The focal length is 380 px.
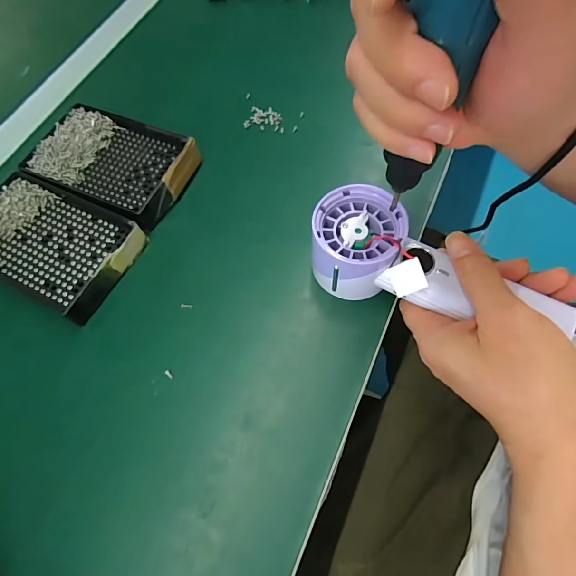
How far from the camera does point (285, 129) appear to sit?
1.207 ft

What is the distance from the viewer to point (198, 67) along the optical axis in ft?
1.33

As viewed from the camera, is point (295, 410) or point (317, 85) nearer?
point (295, 410)

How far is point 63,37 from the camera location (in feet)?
4.46

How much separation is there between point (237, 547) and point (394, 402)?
21.2 centimetres

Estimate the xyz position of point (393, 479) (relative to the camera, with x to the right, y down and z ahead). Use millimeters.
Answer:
(98, 178, 353)

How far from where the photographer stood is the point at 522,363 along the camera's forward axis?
0.20 metres

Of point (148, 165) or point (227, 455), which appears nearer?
point (227, 455)

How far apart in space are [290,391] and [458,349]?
114 millimetres

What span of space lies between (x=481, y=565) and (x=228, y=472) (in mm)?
239

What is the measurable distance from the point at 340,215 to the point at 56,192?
24.5cm

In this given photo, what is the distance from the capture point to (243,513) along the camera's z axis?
232 mm

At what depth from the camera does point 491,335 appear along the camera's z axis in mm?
206

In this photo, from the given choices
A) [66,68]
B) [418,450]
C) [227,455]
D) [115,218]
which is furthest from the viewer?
[66,68]

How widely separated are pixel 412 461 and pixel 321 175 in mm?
283

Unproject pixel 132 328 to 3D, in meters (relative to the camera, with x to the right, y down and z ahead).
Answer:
(-0.117, 0.031, 0.286)

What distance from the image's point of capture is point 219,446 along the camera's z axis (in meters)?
0.25

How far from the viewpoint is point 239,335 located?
0.29 m

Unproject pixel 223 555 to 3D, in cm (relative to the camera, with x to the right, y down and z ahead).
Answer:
(-3.8, 15.9, 22.5)

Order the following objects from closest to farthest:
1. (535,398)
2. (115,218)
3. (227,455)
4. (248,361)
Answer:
(535,398)
(227,455)
(248,361)
(115,218)

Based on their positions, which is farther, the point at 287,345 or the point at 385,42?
the point at 287,345

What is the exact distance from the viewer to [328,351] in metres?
0.28

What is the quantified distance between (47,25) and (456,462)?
5.695 ft
